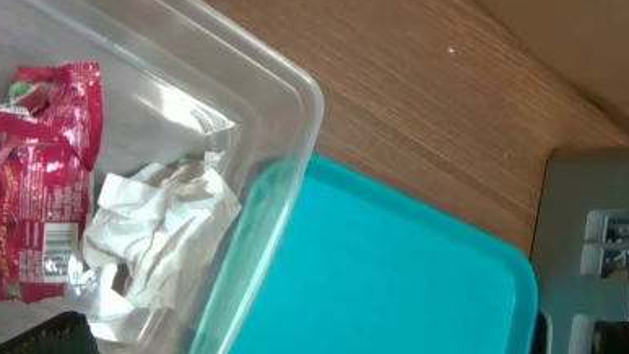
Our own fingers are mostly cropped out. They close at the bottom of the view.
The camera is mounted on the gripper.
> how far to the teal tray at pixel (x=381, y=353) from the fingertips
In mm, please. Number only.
343
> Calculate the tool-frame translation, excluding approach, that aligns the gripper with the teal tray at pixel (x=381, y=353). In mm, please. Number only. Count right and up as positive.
(26, -251)
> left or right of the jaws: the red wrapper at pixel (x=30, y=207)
left
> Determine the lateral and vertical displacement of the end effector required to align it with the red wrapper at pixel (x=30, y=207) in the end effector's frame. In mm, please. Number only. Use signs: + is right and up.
(-173, -79)
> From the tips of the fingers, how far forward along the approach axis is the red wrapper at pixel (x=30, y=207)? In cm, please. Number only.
17.3
